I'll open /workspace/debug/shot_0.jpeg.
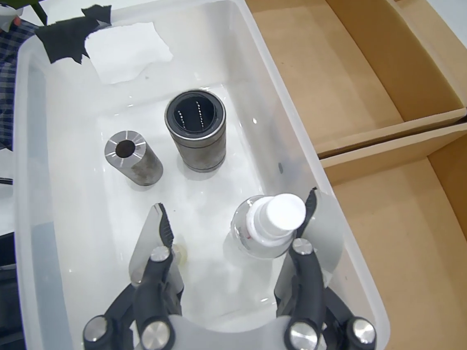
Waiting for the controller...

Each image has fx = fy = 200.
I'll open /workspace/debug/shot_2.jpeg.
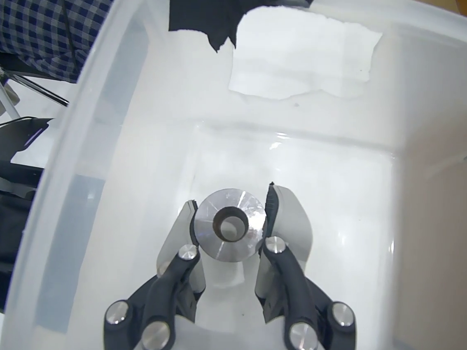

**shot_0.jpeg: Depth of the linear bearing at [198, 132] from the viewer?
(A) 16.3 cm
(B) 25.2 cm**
A

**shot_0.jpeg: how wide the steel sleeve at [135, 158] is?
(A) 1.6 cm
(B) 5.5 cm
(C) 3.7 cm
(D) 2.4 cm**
C

